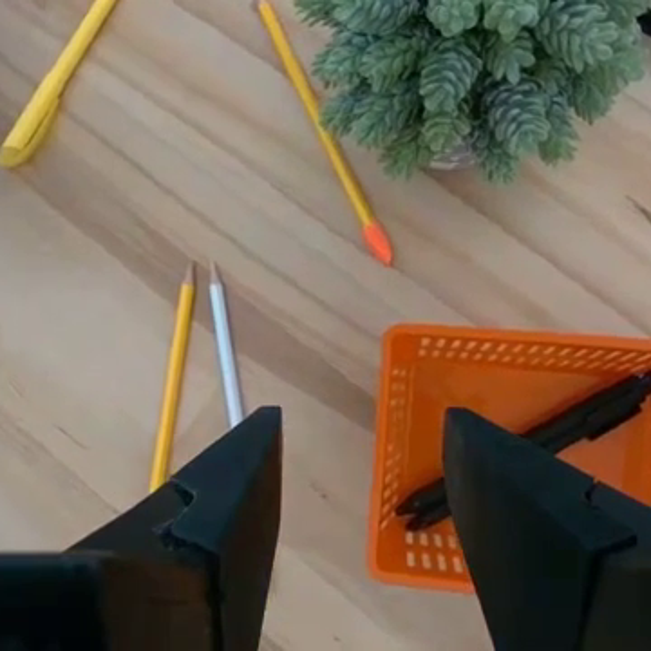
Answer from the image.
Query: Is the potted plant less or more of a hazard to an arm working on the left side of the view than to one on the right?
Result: Less
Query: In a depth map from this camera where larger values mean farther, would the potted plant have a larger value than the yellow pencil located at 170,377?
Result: No
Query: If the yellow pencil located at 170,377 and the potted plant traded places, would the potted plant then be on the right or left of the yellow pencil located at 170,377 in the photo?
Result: Left
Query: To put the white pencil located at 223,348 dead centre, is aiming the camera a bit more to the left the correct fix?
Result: Yes
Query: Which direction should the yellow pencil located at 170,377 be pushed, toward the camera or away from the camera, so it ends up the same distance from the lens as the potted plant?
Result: Toward the camera
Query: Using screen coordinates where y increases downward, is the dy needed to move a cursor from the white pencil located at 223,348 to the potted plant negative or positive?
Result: Negative
